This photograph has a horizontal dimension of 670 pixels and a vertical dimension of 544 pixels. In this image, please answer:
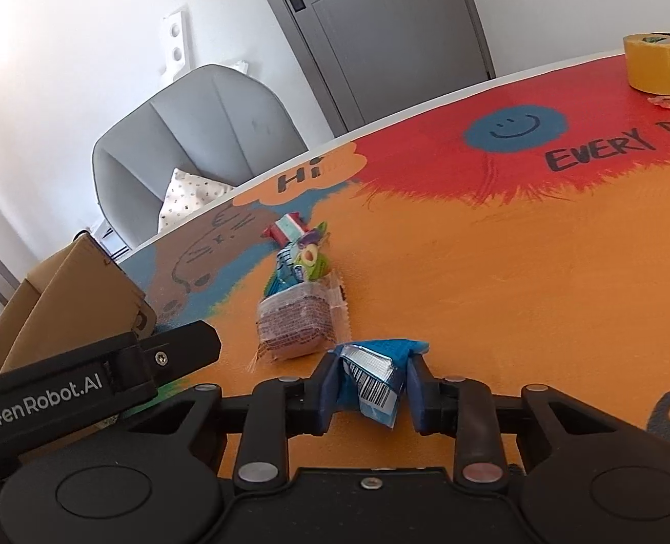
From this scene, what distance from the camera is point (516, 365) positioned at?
0.149 metres

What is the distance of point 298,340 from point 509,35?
160.1cm

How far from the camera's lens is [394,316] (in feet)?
0.661

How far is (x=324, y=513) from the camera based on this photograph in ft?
0.159

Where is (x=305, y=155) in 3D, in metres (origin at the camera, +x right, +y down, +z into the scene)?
(-0.035, -0.134, 0.429)

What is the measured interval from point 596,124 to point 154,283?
44.1cm

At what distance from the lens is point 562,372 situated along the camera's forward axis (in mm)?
136

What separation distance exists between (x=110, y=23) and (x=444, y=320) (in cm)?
199.7

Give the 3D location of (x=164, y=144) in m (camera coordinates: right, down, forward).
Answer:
(-0.394, -0.287, 0.778)

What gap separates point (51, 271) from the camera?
0.922 ft

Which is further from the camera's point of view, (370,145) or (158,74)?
(158,74)

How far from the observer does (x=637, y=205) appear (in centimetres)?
17.1

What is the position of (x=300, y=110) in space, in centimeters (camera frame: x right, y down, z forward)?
(-17.4, -76.4, 170.2)

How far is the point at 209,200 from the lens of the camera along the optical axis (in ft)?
2.598

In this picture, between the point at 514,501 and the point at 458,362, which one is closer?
the point at 514,501

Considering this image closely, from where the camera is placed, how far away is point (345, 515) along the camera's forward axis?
0.158 feet

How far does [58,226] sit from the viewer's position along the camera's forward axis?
77.98 inches

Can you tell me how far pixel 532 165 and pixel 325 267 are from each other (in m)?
0.163

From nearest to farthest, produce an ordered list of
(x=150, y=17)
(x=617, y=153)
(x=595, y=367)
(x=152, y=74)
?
(x=595, y=367) → (x=617, y=153) → (x=150, y=17) → (x=152, y=74)

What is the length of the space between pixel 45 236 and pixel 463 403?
277.5 cm

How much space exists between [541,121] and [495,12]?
1.425 metres

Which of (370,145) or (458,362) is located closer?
(458,362)

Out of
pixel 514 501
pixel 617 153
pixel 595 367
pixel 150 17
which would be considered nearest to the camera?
pixel 514 501
